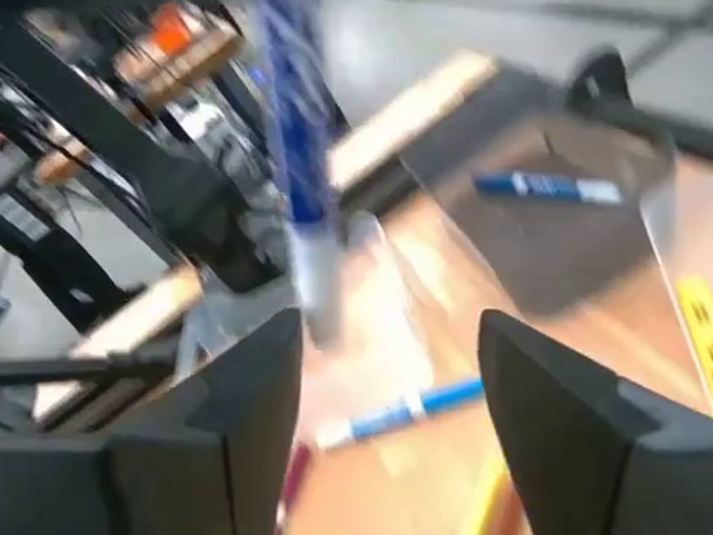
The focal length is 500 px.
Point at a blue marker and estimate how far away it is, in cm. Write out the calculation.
Location: (530, 185)
Edge pixels: (475, 180), (619, 193)
Size in pixels = sqrt((619 - 475)**2 + (193 - 180)**2) = 145 px
Actual size ~ 13.2 cm
Depth = focal length * actual size / size in pixels = 500 * 13.2 / 145 = 45.5 cm
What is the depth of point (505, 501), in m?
0.295
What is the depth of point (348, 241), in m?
0.533
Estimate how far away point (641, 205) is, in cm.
38.8
